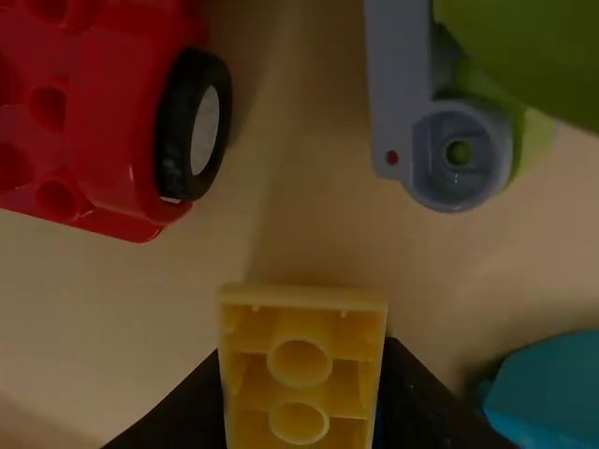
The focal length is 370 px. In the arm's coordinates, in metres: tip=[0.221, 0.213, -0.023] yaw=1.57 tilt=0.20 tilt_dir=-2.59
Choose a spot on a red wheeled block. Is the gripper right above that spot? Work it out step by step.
Red wheeled block: at (103, 122)
Going straight down, the gripper lands at: (309, 360)
Gap right in the image ≈ -0.026 m
Gap up in the image ≈ 0.060 m
Image right, in the arm's axes = (cos(yaw), sin(yaw)) = (cos(1.57), sin(1.57)) = (0.001, 1.000)
Image up, in the arm's axes = (-sin(yaw), cos(yaw)) = (-1.000, 0.001)
Move = gap right × image right + gap up × image up = -0.026 × (0.001, 1.000) + 0.060 × (-1.000, 0.001) = (-0.060, -0.026) m
New position = tip + move = (0.221, 0.213) + (-0.060, -0.026) = (0.161, 0.187) m
Distance to move = √((-0.060)² + (-0.026)²) = 0.065 m
Lined up (within 0.02 m)? 0.065 ≥ 0.02, so no
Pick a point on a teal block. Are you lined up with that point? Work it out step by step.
Teal block: at (547, 388)
Going straight down, the gripper lands at: (309, 360)
Gap right in the image ≈ 0.054 m
Gap up in the image ≈ 0.002 m
Image right, in the arm's axes = (cos(yaw), sin(yaw)) = (cos(1.57), sin(1.57)) = (0.001, 1.000)
Image up, in the arm's axes = (-sin(yaw), cos(yaw)) = (-1.000, 0.001)
Move = gap right × image right + gap up × image up = 0.054 × (0.001, 1.000) + 0.002 × (-1.000, 0.001) = (-0.002, 0.054) m
New position = tip + move = (0.221, 0.213) + (-0.002, 0.054) = (0.219, 0.267) m
Distance to move = √((-0.002)² + 0.054²) = 0.054 m
Lined up (within 0.02 m)? 0.054 ≥ 0.02, so no
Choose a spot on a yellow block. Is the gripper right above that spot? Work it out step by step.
Yellow block: at (301, 369)
Going straight down, the gripper lands at: (309, 360)
Gap right in the image ≈ 0.000 m
Gap up in the image ≈ 0.010 m, ignoring height (the point only appears below the landing spot because of the viewpoint)
Image right, in the arm's axes = (cos(yaw), sin(yaw)) = (cos(1.57), sin(1.57)) = (0.001, 1.000)
Image up, in the arm's axes = (-sin(yaw), cos(yaw)) = (-1.000, 0.001)
Move = gap right × image right + gap up × image up = 0.000 × (0.001, 1.000) + 0.010 × (-1.000, 0.001) = (-0.010, 0.000) m
New position = tip + move = (0.221, 0.213) + (-0.010, 0.000) = (0.211, 0.213) m
Distance to move = √((-0.010)² + 0.000²) = 0.010 m
Lined up (within 0.02 m)? 0.010 < 0.02, so yes
